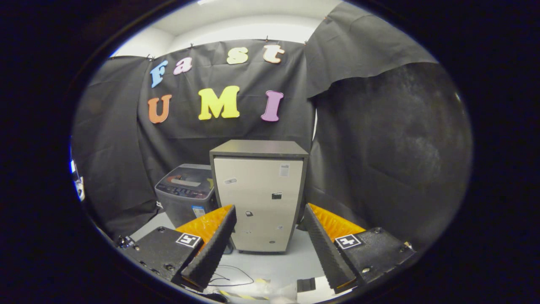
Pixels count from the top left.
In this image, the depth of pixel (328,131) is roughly 88.7 centimeters.
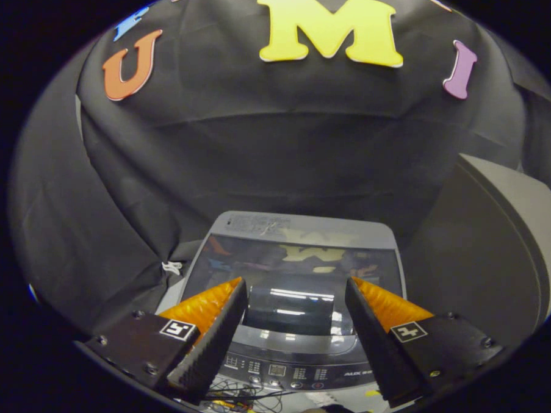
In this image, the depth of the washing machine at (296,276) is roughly 26.9 centimeters.
